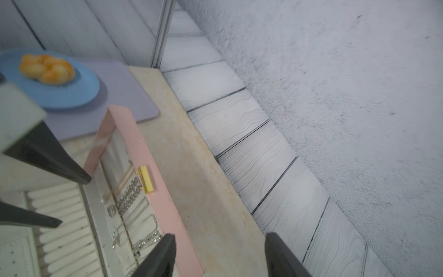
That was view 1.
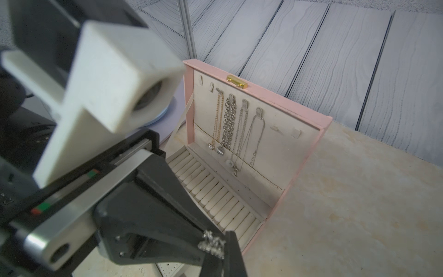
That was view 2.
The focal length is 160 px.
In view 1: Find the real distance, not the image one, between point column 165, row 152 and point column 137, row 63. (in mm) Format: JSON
{"answer_mm": 451}
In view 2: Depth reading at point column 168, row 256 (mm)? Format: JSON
{"answer_mm": 103}
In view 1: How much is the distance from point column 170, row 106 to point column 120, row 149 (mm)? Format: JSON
{"answer_mm": 402}
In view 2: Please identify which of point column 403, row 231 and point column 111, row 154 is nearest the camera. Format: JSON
{"answer": "point column 111, row 154"}
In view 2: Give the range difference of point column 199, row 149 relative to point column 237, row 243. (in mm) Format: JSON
{"answer_mm": 343}
